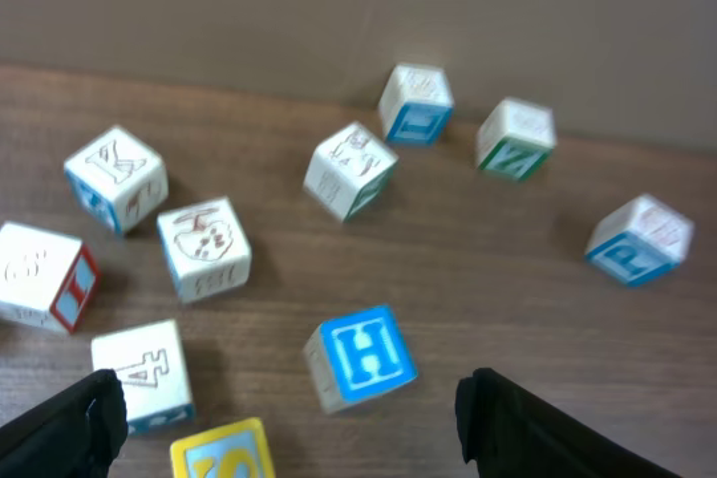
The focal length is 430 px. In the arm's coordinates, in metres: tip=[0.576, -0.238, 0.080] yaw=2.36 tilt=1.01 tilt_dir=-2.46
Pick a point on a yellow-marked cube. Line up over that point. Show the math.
Yellow-marked cube: pixel (225, 452)
Going straight down, the gripper lands at: (265, 428)
Error right in the picture ≈ -0.013 m
Error up in the picture ≈ -0.007 m
Picture right, in the arm's axes = (cos(yaw), sin(yaw)) = (cos(2.36), sin(2.36)) = (-0.710, 0.704)
Picture up, in the arm's axes = (-sin(yaw), cos(yaw)) = (-0.704, -0.710)
Move = error right × picture right + error up × picture up = -0.013 × (-0.710, 0.704) + (-0.007) × (-0.704, -0.710) = (0.014, -0.004) m
Target = tip + move = (0.576, -0.238) + (0.014, -0.004) = (0.590, -0.242) m
Distance to move = √(0.014² + (-0.004)²) = 0.015 m
Lined up before moving (within 0.02 m)? 0.015 < 0.02, so yes
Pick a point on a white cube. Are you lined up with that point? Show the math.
White cube: pixel (116, 171)
Going straight down, the gripper lands at: (265, 428)
Error right in the picture ≈ -0.068 m
Error up in the picture ≈ 0.099 m
Picture right, in the arm's axes = (cos(yaw), sin(yaw)) = (cos(2.36), sin(2.36)) = (-0.710, 0.704)
Picture up, in the arm's axes = (-sin(yaw), cos(yaw)) = (-0.704, -0.710)
Move = error right × picture right + error up × picture up = -0.068 × (-0.710, 0.704) + 0.099 × (-0.704, -0.710) = (-0.021, -0.118) m
Target = tip + move = (0.576, -0.238) + (-0.021, -0.118) = (0.555, -0.356) m
Distance to move = √((-0.021)² + (-0.118)²) = 0.120 m
Lined up (within 0.02 m)? 0.120 ≥ 0.02, so no
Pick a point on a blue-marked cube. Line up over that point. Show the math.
Blue-marked cube: pixel (417, 100)
Going straight down, the gripper lands at: (265, 428)
Error right in the picture ≈ 0.076 m
Error up in the picture ≈ 0.168 m
Picture right, in the arm's axes = (cos(yaw), sin(yaw)) = (cos(2.36), sin(2.36)) = (-0.710, 0.704)
Picture up, in the arm's axes = (-sin(yaw), cos(yaw)) = (-0.704, -0.710)
Move = error right × picture right + error up × picture up = 0.076 × (-0.710, 0.704) + 0.168 × (-0.704, -0.710) = (-0.172, -0.066) m
Target = tip + move = (0.576, -0.238) + (-0.172, -0.066) = (0.404, -0.304) m
Distance to move = √((-0.172)² + (-0.066)²) = 0.184 m
Lined up before moving (within 0.02 m)? 0.184 ≥ 0.02, so no
